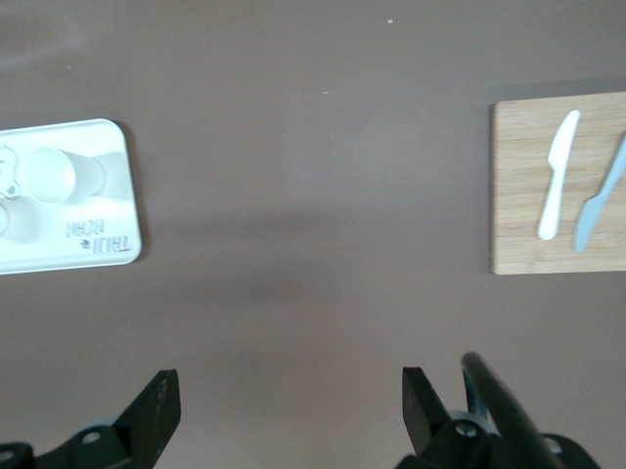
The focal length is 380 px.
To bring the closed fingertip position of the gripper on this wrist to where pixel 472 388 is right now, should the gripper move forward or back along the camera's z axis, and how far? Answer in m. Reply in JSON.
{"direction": "back", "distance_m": 0.026}

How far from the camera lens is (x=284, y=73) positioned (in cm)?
53.1

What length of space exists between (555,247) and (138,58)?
0.65 m

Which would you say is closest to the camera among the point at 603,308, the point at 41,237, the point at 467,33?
the point at 467,33

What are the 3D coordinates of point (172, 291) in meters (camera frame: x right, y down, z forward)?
(-0.224, 0.087, 0.593)

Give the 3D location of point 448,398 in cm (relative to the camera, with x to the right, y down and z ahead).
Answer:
(20.4, 24.9, 57.8)

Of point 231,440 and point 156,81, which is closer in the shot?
point 156,81

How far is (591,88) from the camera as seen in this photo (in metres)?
0.50

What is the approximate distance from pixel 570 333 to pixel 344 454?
0.39 m

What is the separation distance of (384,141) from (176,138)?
304 mm

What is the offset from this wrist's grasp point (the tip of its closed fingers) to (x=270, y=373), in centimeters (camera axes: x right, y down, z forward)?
(-6.0, 15.8, 43.4)

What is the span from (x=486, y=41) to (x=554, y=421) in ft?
1.84

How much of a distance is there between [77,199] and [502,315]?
66.0 cm

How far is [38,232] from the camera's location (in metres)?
0.60

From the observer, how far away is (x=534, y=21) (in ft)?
1.62

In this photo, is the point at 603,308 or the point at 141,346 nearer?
the point at 603,308

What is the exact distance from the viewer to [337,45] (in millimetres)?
519

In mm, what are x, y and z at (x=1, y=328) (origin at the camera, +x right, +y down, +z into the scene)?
(-527, 156, 630)

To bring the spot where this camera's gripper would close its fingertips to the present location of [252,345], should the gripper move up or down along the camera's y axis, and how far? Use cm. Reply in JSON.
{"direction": "down", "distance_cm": 11.2}

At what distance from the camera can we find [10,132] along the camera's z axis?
578 mm

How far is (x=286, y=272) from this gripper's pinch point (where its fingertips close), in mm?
409

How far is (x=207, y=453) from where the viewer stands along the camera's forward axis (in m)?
0.63

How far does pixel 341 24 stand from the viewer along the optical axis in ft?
1.69

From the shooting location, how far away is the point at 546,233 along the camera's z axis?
0.52 metres

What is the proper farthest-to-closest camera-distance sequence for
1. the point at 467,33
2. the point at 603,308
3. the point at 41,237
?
1. the point at 41,237
2. the point at 603,308
3. the point at 467,33

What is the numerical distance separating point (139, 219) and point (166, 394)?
50.2cm

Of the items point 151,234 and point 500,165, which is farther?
point 151,234
